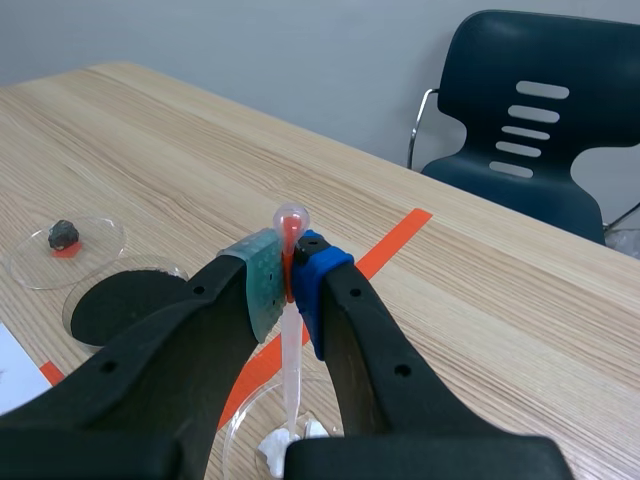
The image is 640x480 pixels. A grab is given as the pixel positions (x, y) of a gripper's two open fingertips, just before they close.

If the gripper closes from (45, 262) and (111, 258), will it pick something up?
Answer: No

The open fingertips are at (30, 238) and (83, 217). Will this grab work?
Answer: No

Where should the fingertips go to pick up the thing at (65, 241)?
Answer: [[37, 253], [92, 232]]

